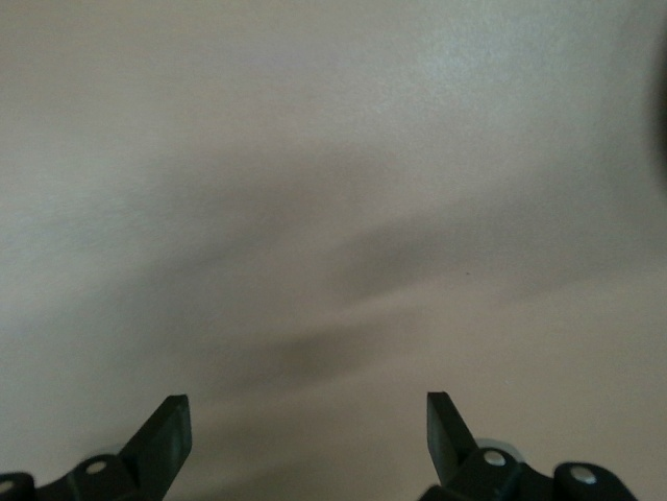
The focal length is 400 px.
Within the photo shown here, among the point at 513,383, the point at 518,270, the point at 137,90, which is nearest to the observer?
the point at 137,90

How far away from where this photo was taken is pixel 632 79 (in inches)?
8.00

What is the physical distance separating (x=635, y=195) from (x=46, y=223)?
330 mm

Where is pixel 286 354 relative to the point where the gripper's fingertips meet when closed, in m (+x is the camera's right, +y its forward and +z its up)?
(-0.020, 0.085, -0.003)

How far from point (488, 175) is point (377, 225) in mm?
65

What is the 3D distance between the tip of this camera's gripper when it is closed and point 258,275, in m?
0.091

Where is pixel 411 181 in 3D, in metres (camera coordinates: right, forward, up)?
(0.041, 0.219, 0.038)

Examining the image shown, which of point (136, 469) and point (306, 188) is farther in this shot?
point (306, 188)

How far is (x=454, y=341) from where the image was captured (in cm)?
24.6

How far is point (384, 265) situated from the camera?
232 millimetres

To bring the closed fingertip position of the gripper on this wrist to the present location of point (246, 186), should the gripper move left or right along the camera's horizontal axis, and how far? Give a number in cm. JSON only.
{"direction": "left", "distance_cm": 3.8}

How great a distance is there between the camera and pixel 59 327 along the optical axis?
24.5cm

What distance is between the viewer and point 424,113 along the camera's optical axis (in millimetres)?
209

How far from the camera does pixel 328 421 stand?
26.2 centimetres

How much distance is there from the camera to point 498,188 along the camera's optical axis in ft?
0.719

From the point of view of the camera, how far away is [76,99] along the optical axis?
208 mm

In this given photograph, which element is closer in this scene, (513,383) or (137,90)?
(137,90)

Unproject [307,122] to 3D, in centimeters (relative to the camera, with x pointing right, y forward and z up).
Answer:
(-1.5, 21.0, 6.8)

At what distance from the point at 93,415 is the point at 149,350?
0.216ft

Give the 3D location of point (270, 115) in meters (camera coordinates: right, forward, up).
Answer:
(-0.034, 0.210, 0.071)

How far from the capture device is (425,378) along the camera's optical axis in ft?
0.829

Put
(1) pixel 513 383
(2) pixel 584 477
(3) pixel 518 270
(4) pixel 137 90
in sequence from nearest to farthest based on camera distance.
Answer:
(2) pixel 584 477 < (4) pixel 137 90 < (3) pixel 518 270 < (1) pixel 513 383

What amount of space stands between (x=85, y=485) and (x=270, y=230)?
0.149 m

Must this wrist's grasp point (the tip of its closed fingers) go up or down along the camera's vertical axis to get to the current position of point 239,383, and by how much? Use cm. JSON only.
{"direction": "down", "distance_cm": 2.3}

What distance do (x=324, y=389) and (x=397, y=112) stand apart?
0.171 metres

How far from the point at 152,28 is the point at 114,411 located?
0.231 metres

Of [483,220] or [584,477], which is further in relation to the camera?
[483,220]
